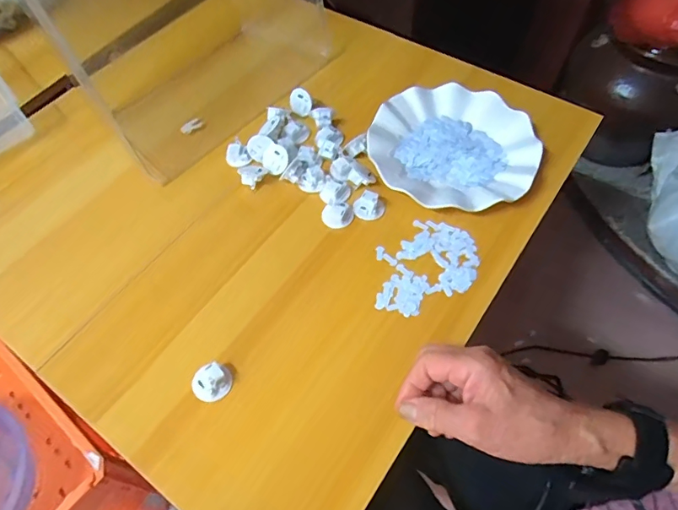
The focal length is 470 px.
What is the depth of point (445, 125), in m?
0.527
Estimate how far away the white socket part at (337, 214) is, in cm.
49.9
